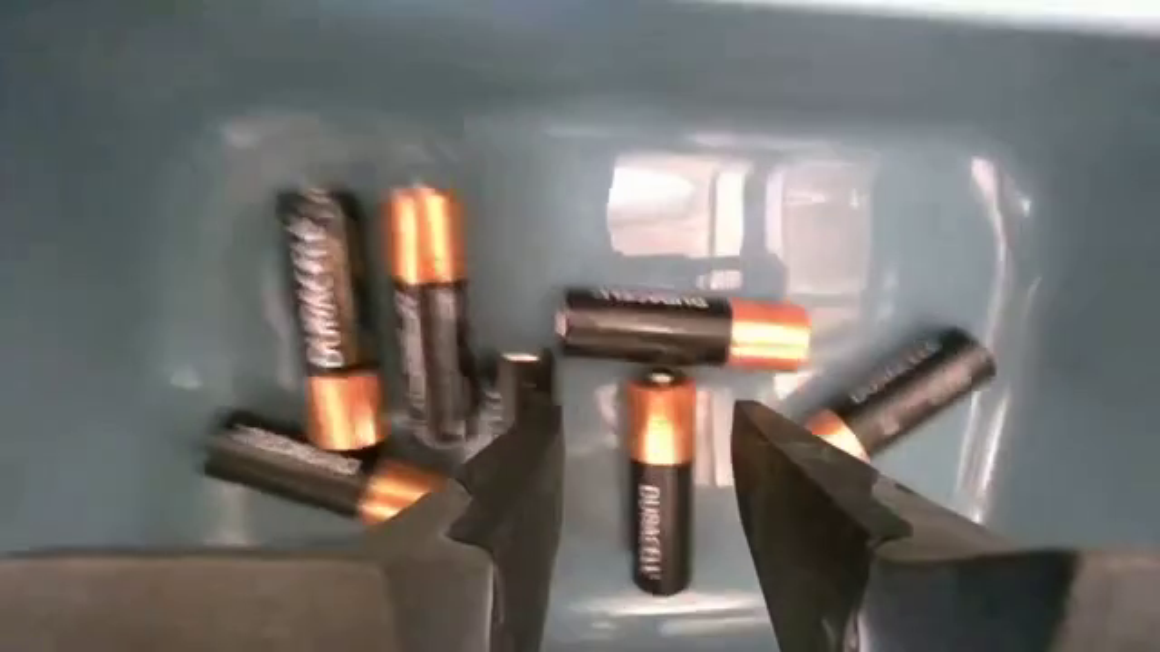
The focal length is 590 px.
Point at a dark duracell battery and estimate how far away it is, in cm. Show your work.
Pixel: (945, 364)
Opposite edges: (882, 366), (919, 422)
Apparent size = sqrt((919 - 882)**2 + (422 - 366)**2) = 67 px
True size ~ 1.4 cm
Depth = focal length * true size / apparent size = 590 * 1.4 / 67 = 12.3 cm
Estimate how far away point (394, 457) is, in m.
0.120
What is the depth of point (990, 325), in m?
0.130
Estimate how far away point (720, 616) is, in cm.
14.0
